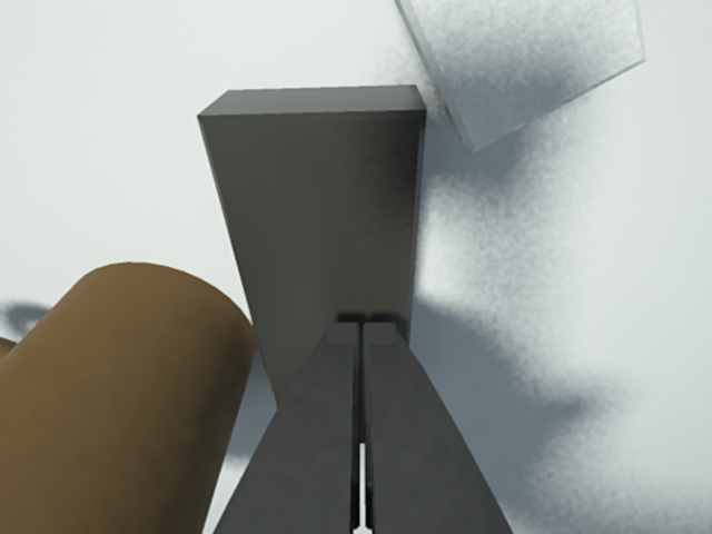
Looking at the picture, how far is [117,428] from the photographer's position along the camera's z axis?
0.286ft

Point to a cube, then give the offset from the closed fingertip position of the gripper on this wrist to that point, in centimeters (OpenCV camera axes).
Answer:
[518, 57], offset (2.5, -5.5, -4.1)

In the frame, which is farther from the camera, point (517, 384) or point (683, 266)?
point (517, 384)

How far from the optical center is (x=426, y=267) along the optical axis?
0.413 feet

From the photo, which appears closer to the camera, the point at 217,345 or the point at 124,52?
the point at 124,52

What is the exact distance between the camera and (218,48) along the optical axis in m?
0.089

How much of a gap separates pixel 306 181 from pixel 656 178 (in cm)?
9.6

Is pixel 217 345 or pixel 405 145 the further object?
pixel 217 345

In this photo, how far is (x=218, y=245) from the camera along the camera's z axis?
0.402ft

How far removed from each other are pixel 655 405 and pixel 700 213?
9.9 cm

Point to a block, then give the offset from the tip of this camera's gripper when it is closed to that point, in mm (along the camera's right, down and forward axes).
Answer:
(318, 210), offset (-10, -34, -17)

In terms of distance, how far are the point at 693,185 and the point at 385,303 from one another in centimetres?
9.1

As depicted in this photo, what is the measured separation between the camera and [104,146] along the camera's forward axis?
0.341 feet

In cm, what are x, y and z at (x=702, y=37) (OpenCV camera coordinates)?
(7.7, -5.1, 8.6)

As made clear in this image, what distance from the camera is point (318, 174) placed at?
0.081 m

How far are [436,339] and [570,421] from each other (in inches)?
3.34

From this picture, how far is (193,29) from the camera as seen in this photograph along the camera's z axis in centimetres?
8.7

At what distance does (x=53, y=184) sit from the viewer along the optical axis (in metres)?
0.111

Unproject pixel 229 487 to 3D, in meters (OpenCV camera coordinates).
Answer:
(-0.073, 0.128, 0.225)

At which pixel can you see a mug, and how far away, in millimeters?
(121, 405), 91 millimeters
